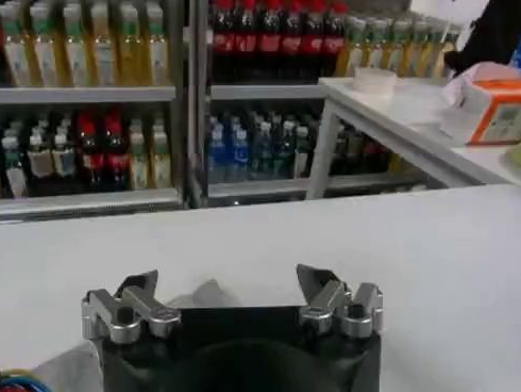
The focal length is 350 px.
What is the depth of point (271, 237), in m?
0.333
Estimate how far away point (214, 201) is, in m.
1.157
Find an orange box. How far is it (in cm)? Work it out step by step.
Location: (499, 112)
Opposite edges: (499, 80), (499, 143)
Size in pixels = 143 - 80 = 63 px
Real size ~ 10.3 cm
Depth = focal length * real size / size in pixels = 350 * 10.3 / 63 = 57.2 cm
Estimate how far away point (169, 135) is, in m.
1.167
